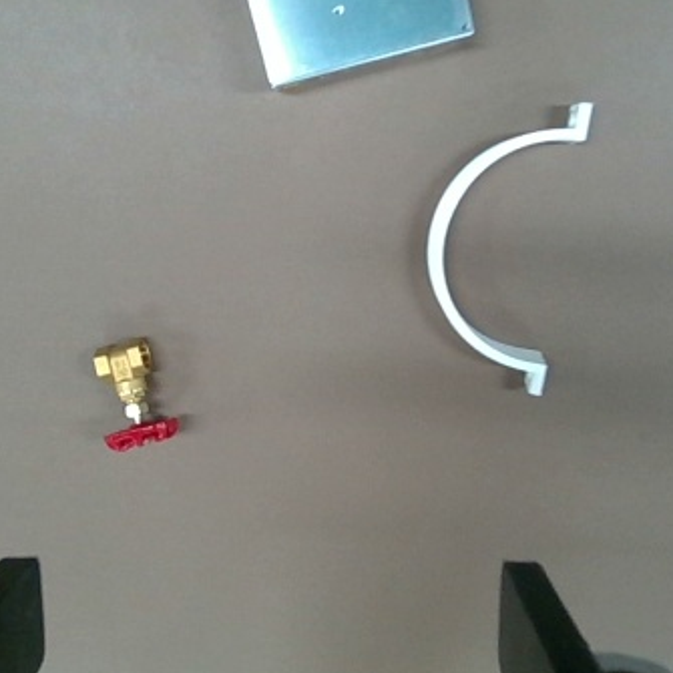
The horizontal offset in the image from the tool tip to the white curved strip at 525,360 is 152 millimetres to the right.
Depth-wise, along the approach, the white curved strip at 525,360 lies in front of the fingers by 377 millimetres.
